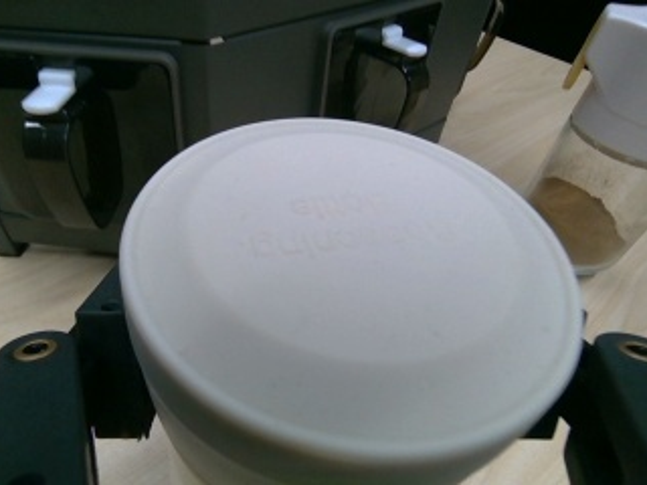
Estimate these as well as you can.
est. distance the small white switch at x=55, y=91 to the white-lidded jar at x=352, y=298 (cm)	13.6
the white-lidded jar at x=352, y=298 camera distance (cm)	6.8
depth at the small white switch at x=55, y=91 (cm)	15.2
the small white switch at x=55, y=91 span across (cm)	1.4
